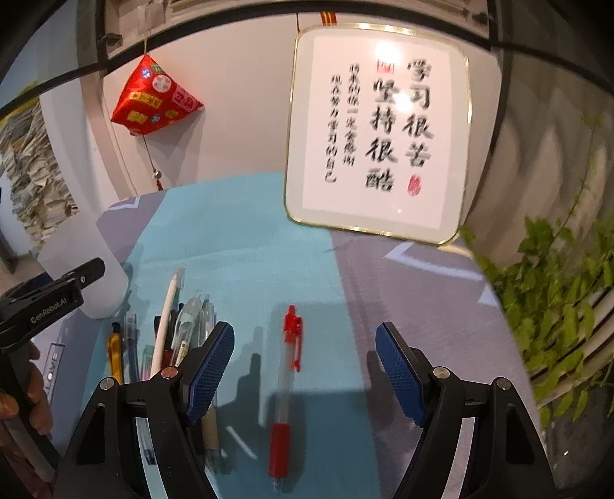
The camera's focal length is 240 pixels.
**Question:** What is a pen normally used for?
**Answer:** A pen is normally used for writing or drawing with ink.

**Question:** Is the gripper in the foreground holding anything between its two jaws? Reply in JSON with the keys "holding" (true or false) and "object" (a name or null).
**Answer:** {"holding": false, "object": null}

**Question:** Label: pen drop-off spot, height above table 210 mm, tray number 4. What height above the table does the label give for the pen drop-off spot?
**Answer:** The label gives a height of 210 mm above the table.

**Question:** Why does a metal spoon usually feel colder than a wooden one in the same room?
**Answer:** Metal conducts heat away from your hand faster than wood does.

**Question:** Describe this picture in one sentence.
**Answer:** An open two-jawed gripper faces a blue and purple surface with a red-capped pen, a cluster of other pens, a framed board of Chinese writing, a hanging red ornament and green leaves off to the right.

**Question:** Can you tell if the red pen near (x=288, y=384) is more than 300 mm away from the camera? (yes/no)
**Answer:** No

